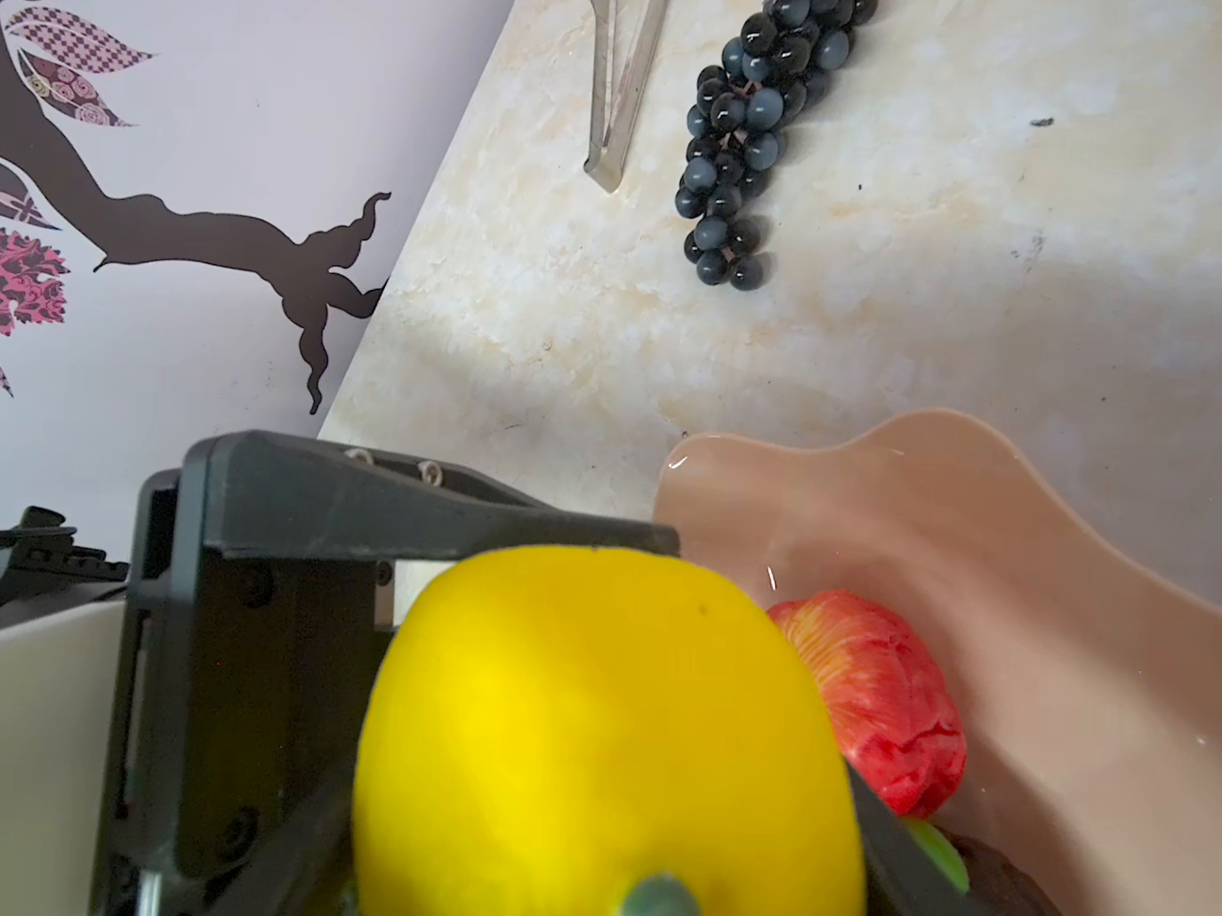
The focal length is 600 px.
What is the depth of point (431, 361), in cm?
53.2
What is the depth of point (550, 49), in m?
0.555
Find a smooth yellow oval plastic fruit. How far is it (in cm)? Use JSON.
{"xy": [597, 729], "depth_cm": 6.6}
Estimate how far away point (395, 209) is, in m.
0.691
